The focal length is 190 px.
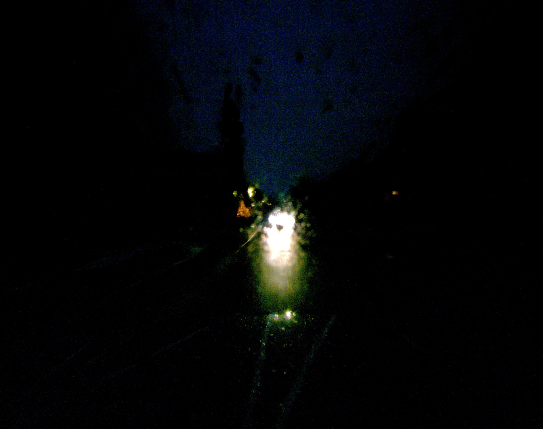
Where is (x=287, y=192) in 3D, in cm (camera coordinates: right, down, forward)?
(522, -828, 6667)

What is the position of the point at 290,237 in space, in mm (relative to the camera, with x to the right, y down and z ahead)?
(1258, 1459, 13372)

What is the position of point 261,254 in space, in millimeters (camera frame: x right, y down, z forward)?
(-465, 1597, 8105)

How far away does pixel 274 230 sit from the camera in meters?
18.0

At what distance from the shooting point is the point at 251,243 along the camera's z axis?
11.0 m

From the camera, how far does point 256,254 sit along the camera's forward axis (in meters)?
8.00

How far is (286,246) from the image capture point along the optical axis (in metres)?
9.68

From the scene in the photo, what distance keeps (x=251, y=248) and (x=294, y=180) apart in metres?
58.7

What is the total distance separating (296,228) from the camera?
66.8ft

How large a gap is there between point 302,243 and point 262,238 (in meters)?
3.26

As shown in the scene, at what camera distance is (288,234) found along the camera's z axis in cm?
1512

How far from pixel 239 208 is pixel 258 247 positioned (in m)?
28.7

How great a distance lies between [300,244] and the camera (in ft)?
34.0

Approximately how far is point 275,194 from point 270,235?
20.8 m

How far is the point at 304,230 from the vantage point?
17.7m

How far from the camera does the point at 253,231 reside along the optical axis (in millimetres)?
17336
